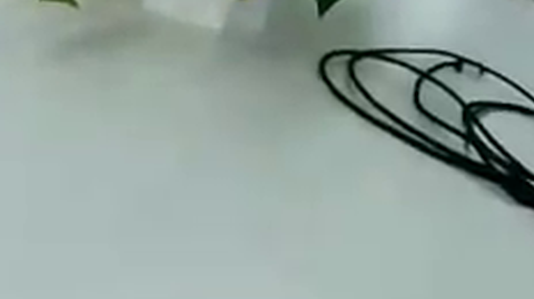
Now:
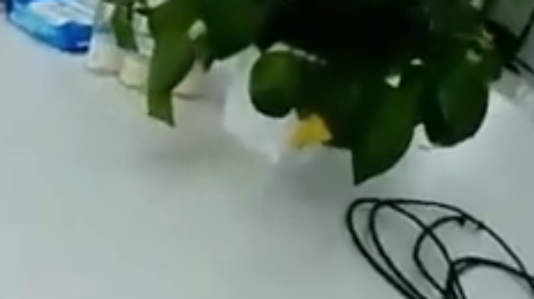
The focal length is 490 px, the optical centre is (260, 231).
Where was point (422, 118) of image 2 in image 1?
out of view
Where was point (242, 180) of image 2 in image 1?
[178, 52]
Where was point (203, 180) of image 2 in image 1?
[127, 60]
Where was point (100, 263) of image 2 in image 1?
out of view
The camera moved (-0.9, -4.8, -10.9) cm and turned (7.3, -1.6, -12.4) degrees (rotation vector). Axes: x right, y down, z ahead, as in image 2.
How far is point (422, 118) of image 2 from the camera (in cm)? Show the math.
Same point in image 1: out of view, so can't triangulate
Estimated depth ≈ 38.6 cm
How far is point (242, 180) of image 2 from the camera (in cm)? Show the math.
Same point in image 1: (178, 52)
Lens distortion: too large to triangulate
Estimated depth ≈ 47.0 cm
